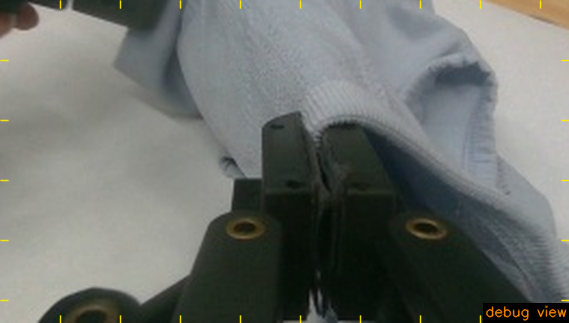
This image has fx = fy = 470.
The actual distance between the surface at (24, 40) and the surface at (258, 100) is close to two hundred fifty-four millimetres.
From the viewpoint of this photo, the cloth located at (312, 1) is one hundred sixty-five millimetres away.
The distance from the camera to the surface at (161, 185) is two hundred fifty-three millimetres.
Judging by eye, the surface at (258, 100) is one hundred sixty-eight millimetres from the camera.
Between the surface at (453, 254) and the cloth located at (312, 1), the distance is one hundred twenty-one millimetres.
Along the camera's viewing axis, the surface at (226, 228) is seventy-one millimetres out.
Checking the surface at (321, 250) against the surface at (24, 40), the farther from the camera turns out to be the surface at (24, 40).
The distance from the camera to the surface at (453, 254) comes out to sixty-seven millimetres.
